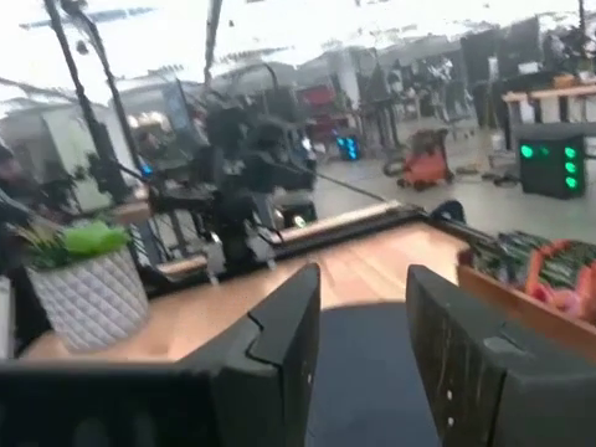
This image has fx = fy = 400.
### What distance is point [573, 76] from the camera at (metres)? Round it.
Its depth is about 3.10 m.

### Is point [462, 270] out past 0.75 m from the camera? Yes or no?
No.

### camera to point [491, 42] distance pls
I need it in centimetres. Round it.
That's 383 cm.

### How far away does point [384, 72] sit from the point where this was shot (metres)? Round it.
Somewhere near 4.71 m.

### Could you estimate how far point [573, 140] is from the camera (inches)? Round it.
Roughly 111 in.

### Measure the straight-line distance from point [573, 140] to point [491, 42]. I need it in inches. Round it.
The distance is about 62 in.

